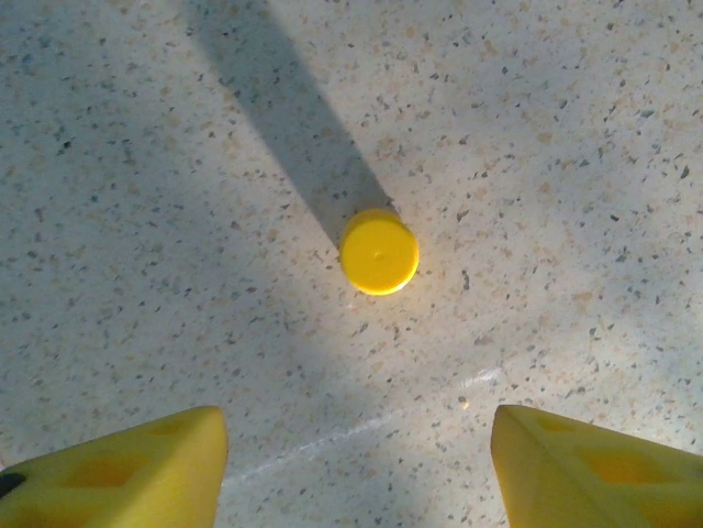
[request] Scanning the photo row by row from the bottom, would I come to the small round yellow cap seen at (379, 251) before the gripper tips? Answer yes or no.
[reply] No.
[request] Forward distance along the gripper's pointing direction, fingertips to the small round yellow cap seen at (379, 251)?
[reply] ~5.4cm.
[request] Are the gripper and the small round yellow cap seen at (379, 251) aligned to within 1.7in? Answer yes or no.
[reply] Yes.
